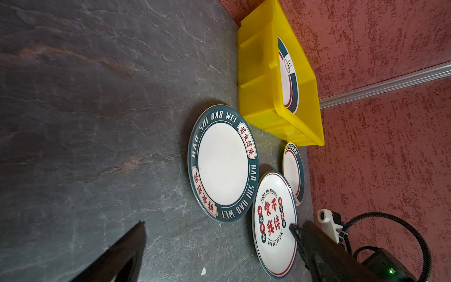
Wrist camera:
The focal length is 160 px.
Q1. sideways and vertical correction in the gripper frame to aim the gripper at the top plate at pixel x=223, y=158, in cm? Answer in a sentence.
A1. The sideways and vertical offset from the gripper's axis to the top plate at pixel x=223, y=158 is 0.1 centimetres left and 6.4 centimetres down.

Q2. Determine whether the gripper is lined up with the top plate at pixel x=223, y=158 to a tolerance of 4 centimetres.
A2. no

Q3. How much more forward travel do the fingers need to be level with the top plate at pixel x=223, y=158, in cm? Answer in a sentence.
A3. The forward offset of the top plate at pixel x=223, y=158 from the gripper's fingertips along the gripper's axis is 17.3 centimetres.

